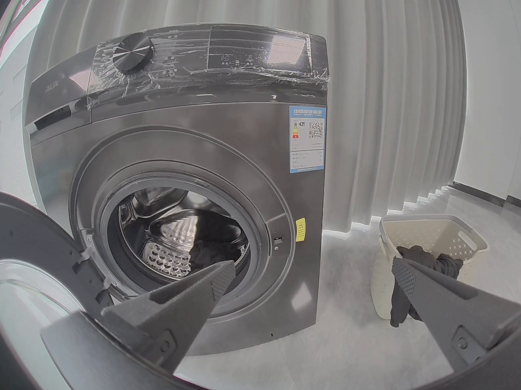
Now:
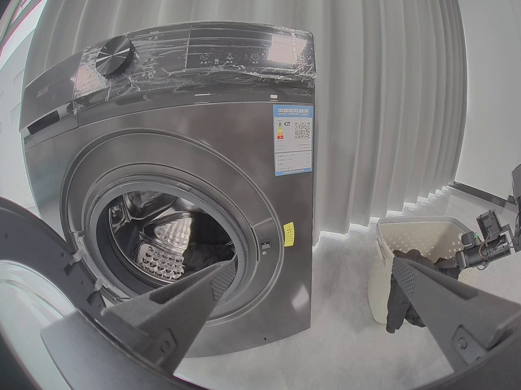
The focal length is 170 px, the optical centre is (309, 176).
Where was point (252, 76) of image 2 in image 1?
[271, 78]
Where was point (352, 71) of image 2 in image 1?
[355, 73]
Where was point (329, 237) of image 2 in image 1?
[331, 236]
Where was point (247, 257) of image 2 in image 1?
[260, 252]
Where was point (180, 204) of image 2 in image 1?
[187, 202]
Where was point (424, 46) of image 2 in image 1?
[424, 48]
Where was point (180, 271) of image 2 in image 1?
[187, 269]
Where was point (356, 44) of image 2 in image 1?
[359, 46]
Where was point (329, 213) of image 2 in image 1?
[331, 211]
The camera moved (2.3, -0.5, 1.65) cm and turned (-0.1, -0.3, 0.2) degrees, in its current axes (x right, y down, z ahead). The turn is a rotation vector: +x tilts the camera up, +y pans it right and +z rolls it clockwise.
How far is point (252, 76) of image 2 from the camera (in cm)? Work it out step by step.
In image 1: (271, 78)
Lens distortion: too large to triangulate
Depth by eye ≈ 20.0 cm
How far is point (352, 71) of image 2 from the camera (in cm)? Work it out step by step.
In image 1: (355, 73)
Lens distortion: too large to triangulate
Depth by eye ≈ 72.5 cm
